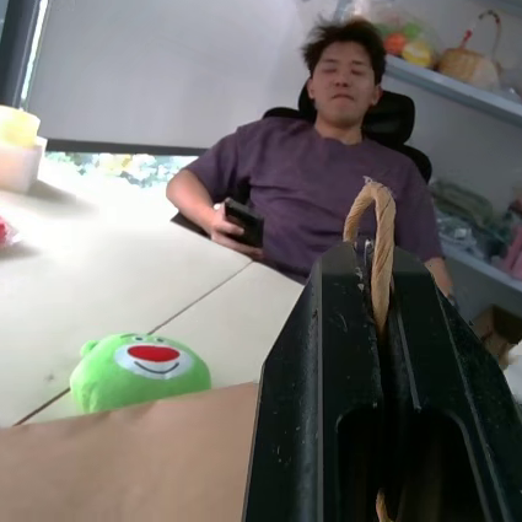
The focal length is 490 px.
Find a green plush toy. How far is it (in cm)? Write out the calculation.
Position in the image: (124, 369)
Edges: (70, 381), (196, 355)
Size in pixels = √((196 - 70)² + (381 - 355)²) = 129 px
Actual size ≈ 8.6 cm
Depth = focal length × actual size / size in pixels = 490 × 8.6 / 129 = 32.7 cm
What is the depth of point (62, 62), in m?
0.940
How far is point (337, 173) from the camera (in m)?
1.117
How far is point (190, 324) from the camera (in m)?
0.481
